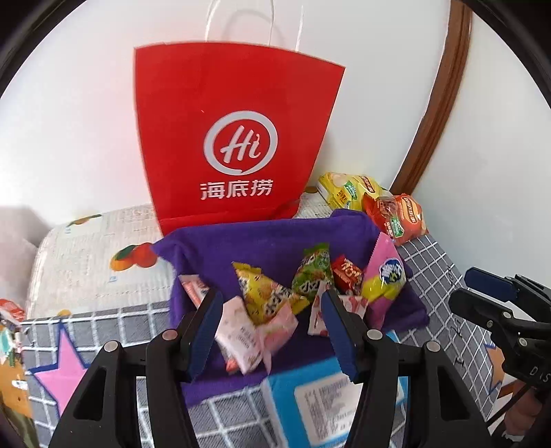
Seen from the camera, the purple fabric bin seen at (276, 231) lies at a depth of 32.1 cm.
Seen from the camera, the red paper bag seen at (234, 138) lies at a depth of 21.1 cm.
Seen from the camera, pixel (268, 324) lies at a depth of 21.1 cm.
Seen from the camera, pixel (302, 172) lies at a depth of 28.9 cm.
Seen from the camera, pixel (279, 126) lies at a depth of 21.8 cm.
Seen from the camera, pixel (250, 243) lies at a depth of 31.0 cm.
